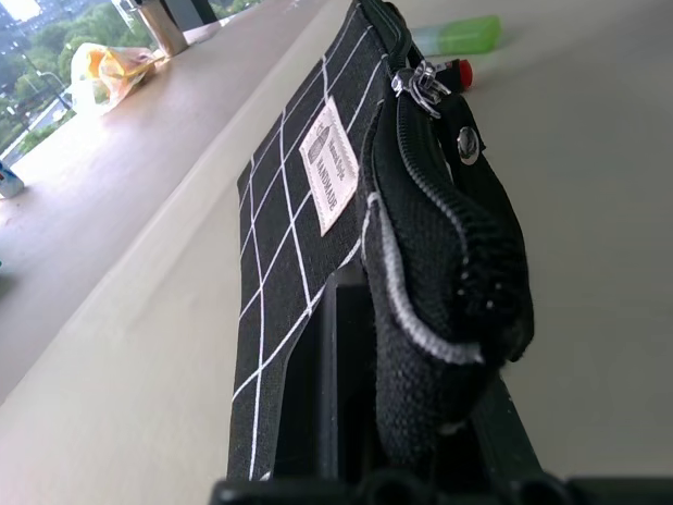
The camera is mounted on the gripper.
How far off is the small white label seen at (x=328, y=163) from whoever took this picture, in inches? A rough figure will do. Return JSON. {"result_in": 6}
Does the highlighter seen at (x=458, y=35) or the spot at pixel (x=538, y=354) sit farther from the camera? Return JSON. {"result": "highlighter seen at (x=458, y=35)"}
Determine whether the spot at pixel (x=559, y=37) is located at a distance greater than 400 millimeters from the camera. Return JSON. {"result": false}
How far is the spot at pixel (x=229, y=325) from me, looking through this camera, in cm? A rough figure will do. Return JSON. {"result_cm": 18}
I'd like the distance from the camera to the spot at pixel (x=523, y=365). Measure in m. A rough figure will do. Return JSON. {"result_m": 0.12}
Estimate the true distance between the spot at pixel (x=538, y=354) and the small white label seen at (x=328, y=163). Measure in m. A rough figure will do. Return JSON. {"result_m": 0.09}
